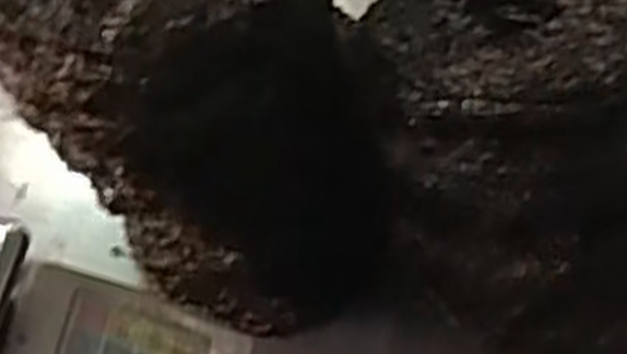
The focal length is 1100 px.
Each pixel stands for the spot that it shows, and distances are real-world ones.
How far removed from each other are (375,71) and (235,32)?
3.59 inches

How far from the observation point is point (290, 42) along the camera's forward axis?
2.126 ft

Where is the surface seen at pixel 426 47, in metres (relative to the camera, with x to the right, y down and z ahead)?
(0.069, -0.079, 0.666)

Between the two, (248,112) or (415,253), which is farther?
(415,253)

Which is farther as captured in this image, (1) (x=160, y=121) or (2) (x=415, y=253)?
(2) (x=415, y=253)

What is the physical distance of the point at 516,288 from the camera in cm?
73.9

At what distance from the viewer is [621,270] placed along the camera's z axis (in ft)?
2.399

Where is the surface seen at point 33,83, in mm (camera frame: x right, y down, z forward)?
(-162, -55, 649)

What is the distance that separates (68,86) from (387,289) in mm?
289

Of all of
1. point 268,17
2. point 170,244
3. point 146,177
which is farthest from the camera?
point 170,244

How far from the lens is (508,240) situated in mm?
707

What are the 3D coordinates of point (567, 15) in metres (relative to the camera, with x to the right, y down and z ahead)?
(0.164, -0.104, 0.696)

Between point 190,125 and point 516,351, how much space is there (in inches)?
11.28

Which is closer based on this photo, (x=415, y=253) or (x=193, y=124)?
(x=193, y=124)

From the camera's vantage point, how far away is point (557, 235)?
690mm

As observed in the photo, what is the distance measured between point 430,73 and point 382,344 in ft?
0.821

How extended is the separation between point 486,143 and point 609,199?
0.101 metres

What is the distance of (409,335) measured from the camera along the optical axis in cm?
80.4

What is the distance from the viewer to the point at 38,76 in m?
0.647

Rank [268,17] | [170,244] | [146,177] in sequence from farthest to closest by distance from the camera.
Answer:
[170,244]
[146,177]
[268,17]

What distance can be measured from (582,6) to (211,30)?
0.250 metres

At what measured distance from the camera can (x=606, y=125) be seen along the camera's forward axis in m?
0.637

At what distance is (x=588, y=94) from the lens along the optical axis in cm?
61.9
